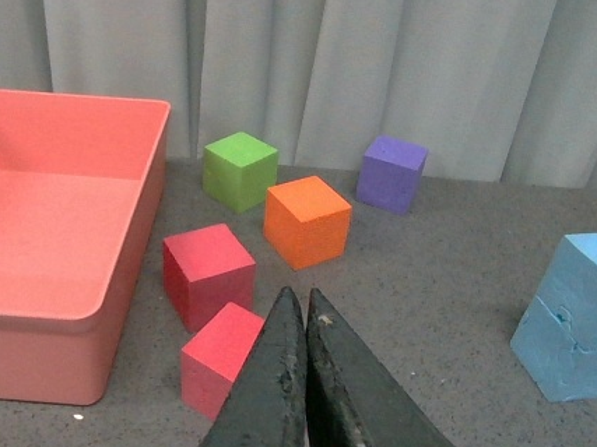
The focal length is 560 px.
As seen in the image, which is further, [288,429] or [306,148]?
[306,148]

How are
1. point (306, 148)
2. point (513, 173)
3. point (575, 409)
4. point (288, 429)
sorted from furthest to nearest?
1. point (513, 173)
2. point (306, 148)
3. point (575, 409)
4. point (288, 429)

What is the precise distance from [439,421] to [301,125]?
1.235 feet

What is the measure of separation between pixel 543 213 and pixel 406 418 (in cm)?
68.4

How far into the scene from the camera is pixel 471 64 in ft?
2.10

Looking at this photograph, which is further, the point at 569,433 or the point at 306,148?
the point at 306,148

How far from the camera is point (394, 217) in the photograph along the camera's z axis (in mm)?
649

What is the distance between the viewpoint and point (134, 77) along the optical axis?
2.099 ft

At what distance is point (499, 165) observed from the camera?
2.378 ft

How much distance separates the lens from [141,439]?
37.9cm

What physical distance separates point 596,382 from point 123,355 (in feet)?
1.20

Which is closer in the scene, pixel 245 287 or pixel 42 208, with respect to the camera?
pixel 245 287

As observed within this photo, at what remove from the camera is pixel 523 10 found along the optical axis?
0.60 m

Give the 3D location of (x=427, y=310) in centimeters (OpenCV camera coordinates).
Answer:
(11.6, 7.9, 52.7)

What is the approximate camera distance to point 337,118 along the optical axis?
26.33 inches

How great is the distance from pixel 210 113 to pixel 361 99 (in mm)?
178

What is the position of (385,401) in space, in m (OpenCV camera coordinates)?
(0.011, 0.023, 0.073)

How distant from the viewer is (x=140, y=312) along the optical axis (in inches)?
18.71

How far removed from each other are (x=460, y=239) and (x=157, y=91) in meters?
0.39

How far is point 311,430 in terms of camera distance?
8.8 cm

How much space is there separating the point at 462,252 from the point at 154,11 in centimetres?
42.1

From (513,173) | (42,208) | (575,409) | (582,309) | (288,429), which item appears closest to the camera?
(288,429)

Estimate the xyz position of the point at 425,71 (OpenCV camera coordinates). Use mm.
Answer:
(145, -175, 653)
